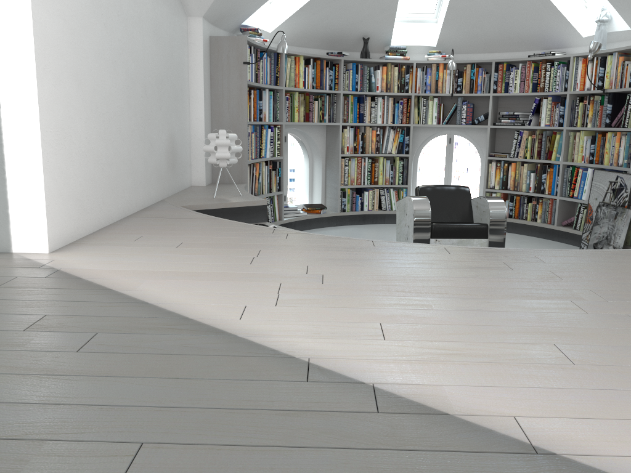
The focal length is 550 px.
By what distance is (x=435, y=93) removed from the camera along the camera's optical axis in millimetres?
6769

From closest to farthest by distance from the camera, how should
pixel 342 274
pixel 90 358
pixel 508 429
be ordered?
pixel 508 429
pixel 90 358
pixel 342 274

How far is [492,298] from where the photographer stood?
1918 millimetres

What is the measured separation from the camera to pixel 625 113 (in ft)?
17.4

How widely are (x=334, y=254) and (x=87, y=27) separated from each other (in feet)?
5.61

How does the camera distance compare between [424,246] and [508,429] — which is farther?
[424,246]

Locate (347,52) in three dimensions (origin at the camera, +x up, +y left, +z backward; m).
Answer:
(2.12, -0.40, -6.90)

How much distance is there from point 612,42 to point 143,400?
624 cm

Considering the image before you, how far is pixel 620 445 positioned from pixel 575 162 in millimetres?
5453

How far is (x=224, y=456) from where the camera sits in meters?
0.99

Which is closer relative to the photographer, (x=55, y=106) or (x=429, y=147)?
(x=55, y=106)

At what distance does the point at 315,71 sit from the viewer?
6393mm

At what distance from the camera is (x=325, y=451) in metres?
1.01

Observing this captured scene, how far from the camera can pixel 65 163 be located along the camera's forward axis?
101 inches

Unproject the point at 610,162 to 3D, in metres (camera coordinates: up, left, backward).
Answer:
(0.58, -2.99, -5.54)

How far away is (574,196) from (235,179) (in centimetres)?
368

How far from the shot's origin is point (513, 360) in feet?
4.64

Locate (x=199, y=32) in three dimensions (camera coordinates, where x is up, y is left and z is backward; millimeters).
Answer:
(1636, 1015, -4771)

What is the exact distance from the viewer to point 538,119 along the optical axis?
21.1ft

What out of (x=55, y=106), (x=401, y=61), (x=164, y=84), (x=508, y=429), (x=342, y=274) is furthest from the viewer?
(x=401, y=61)

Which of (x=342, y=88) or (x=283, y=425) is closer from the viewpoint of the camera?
(x=283, y=425)

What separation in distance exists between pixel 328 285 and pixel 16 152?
58.2 inches

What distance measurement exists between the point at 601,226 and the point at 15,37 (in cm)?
522
